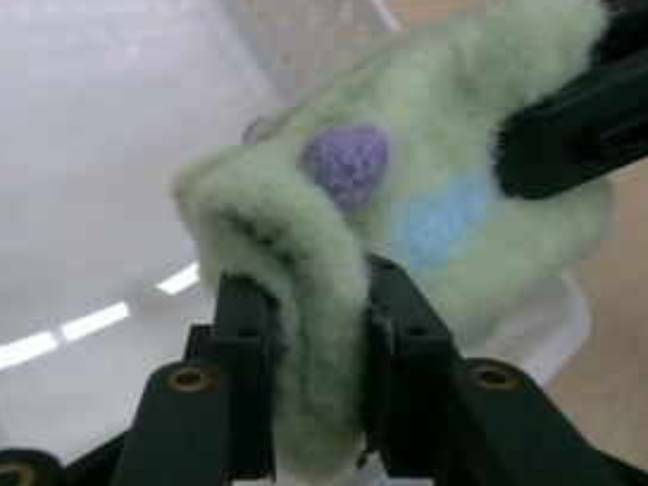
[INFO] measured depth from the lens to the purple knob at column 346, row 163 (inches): 3
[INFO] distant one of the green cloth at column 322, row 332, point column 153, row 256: point column 153, row 256
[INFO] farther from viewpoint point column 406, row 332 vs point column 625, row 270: point column 625, row 270
